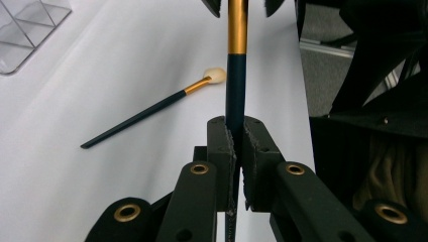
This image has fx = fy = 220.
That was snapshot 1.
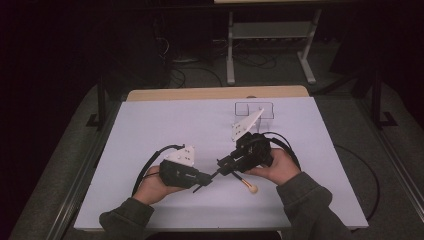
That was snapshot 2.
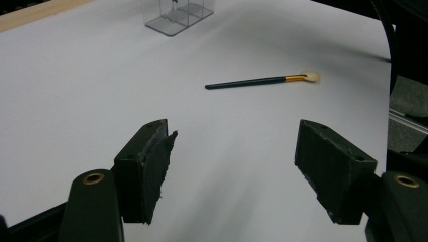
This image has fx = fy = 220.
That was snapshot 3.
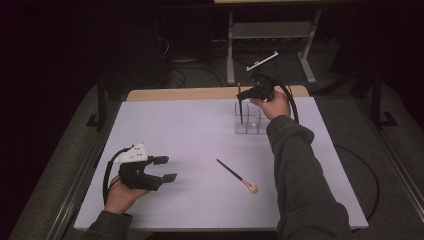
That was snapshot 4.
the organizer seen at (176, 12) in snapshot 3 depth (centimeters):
34.5
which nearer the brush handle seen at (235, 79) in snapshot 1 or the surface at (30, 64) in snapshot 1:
brush handle seen at (235, 79) in snapshot 1
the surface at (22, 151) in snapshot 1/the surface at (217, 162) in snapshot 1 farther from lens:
surface at (22, 151) in snapshot 1
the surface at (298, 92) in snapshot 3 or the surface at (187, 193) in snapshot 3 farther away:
surface at (298, 92) in snapshot 3
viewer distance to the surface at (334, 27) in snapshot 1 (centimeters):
140.9
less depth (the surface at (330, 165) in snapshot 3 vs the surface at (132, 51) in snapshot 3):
surface at (330, 165) in snapshot 3
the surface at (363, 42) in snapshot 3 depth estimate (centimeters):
39.4
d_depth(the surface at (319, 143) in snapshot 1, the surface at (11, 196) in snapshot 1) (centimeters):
16.7
